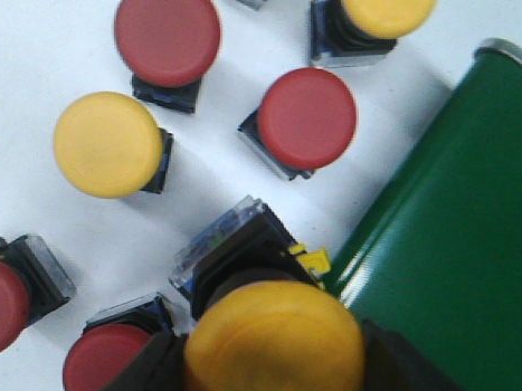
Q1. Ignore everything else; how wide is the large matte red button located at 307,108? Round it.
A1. 4 cm

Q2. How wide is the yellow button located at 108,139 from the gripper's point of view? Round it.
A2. 4 cm

